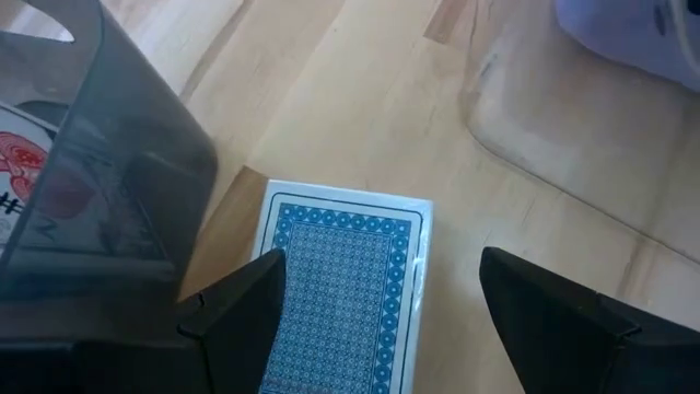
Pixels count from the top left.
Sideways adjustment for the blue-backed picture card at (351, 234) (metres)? Left by 0.011 metres.
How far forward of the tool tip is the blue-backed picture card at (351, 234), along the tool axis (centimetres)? 2.0 centimetres.
